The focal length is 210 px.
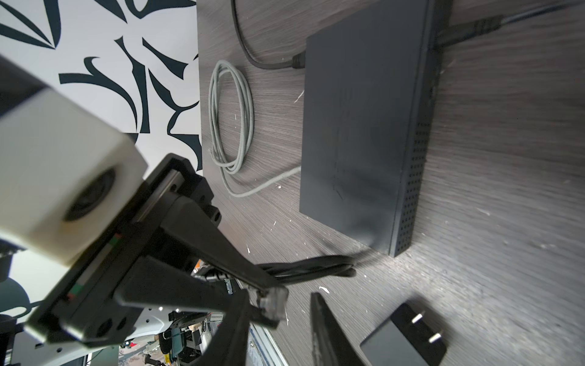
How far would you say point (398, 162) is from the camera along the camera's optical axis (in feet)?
0.438

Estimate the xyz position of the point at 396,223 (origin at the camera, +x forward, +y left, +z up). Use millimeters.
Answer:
(139, -79, -25)

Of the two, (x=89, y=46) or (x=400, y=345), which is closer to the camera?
(x=400, y=345)

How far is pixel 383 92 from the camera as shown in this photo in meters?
0.137

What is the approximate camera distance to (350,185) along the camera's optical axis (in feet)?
0.543

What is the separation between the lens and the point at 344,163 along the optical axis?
0.554 feet

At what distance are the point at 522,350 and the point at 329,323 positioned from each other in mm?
133

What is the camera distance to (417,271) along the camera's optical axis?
0.507ft

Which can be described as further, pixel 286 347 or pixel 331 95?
pixel 286 347

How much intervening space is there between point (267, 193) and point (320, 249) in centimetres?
12.3

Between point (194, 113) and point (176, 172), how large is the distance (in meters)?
0.577

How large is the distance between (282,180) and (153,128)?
1.631 feet

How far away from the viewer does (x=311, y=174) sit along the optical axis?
203mm

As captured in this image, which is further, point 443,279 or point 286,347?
point 286,347

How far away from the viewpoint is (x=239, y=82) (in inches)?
12.91

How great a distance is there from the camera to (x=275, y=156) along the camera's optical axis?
29.4cm

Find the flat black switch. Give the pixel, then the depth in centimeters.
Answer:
(364,127), 15.1 centimeters

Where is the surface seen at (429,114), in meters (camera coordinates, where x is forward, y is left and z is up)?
(0.132, -0.096, 0.042)
